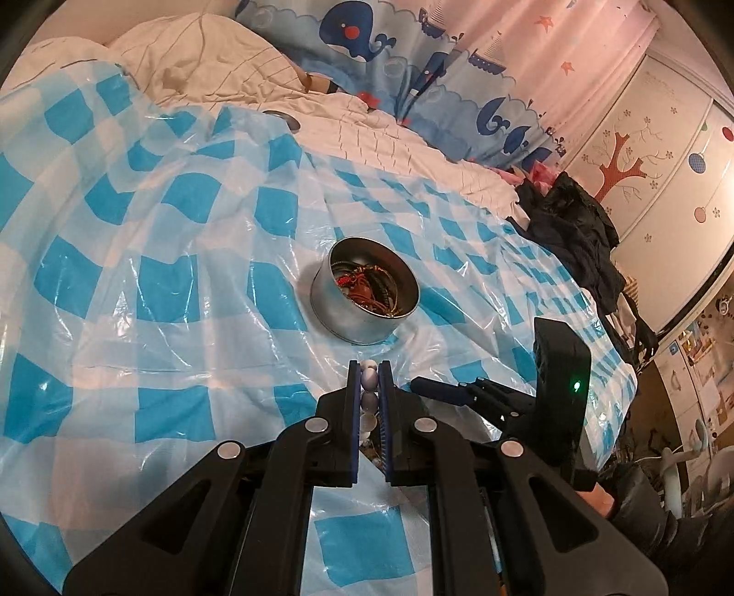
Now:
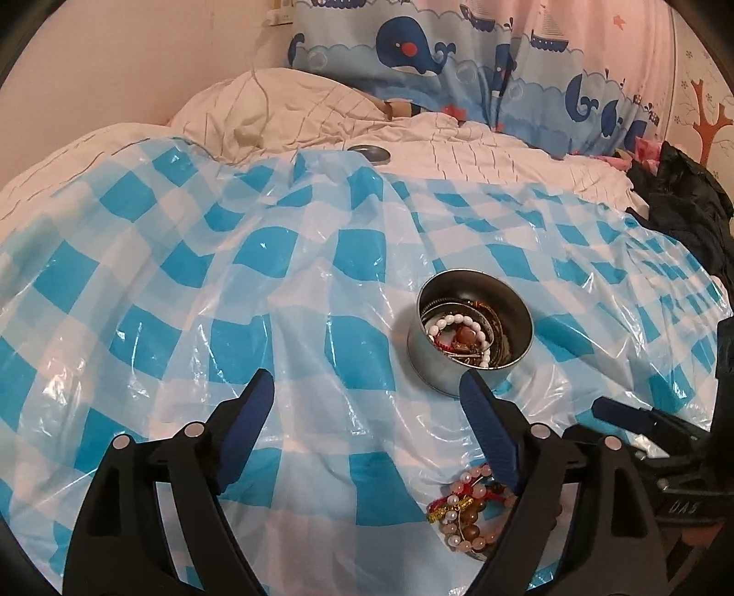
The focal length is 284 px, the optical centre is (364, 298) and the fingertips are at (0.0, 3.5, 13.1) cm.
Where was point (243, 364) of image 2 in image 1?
[169, 302]
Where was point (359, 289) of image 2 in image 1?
[273, 243]
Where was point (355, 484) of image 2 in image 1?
[281, 413]
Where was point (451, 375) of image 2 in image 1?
[352, 323]
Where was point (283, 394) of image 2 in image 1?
[207, 332]
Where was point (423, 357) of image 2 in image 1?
[327, 306]
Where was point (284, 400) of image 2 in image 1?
[209, 339]
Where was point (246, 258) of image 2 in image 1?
[174, 199]
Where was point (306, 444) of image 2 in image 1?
[229, 380]
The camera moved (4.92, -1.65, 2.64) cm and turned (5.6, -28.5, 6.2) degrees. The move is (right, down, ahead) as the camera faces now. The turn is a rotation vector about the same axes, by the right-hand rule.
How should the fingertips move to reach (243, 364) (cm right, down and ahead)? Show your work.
Match in image 1: (169, 302)
Lens distortion: too large to triangulate
Estimated depth ≈ 19.8 cm
Right of the camera ≈ -9.2 cm
Down from the camera ≈ 5.0 cm
From the fingertips = (right, down, depth) - fingertips = (-9.2, 5.0, 19.8) - (0.0, 3.5, 13.1) = (-9.2, 1.5, 6.7) cm
Would the fingertips close on that exact spot? no
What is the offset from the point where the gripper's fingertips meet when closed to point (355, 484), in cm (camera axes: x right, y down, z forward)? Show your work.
Match in image 1: (281, 413)
Lens distortion: significant, but it mostly cancels in the depth
With the camera's turn undone = (281, 413) rotated by (-5.6, 28.5, -6.2) degrees = (440, 447)
Disparity in x = 440 - 355 = 85 px
Pixels from centre = 440 - 364 = 76 px
Depth = (focal length * move right - pixels from centre * move ahead) / disparity = (284 * 4.92 - 76 * 2.64) / 85 = (1397.28 - 200.64) / 85 = 1196.64 / 85 = 14.1 cm
Right of the camera ≈ -0.5 cm
Down from the camera ≈ 11.0 cm
From the fingertips = (right, down, depth) - fingertips = (-0.5, 11.0, 14.1) - (0.0, 3.5, 13.1) = (-0.5, 7.5, 1.0) cm
Would the fingertips close on that exact spot? no
